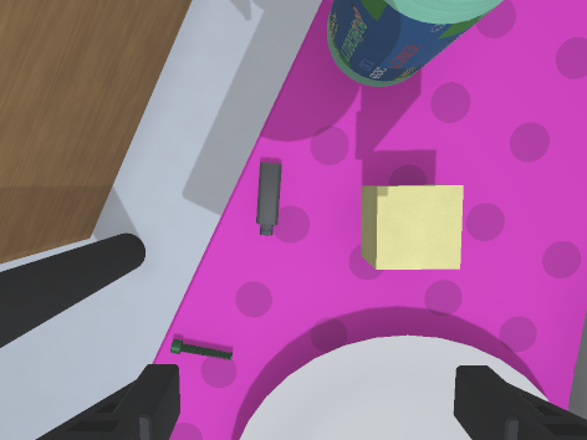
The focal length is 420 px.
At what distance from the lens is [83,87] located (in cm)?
67.0

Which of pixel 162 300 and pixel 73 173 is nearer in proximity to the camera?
pixel 73 173

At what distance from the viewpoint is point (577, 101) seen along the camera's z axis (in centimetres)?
27.3

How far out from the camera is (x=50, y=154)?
2.164ft

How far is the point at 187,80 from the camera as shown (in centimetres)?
95.4

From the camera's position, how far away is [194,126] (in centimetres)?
96.3

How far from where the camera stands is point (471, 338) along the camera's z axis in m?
0.285

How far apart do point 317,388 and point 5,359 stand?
105.6 centimetres

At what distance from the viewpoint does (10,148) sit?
559 millimetres

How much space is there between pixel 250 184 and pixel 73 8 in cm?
47.3

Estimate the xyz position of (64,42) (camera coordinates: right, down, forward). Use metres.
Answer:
(-0.315, -0.243, 0.573)

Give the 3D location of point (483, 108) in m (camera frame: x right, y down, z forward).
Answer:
(0.117, -0.069, 0.272)

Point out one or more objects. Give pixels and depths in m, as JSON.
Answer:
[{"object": "bolt", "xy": [198, 351], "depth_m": 0.273}, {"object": "block", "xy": [412, 226], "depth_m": 0.231}, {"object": "plug", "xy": [269, 197], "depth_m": 0.265}]

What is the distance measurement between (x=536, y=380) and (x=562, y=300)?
2.25 inches

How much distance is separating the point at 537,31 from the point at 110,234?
92.9cm

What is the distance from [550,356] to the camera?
0.942ft
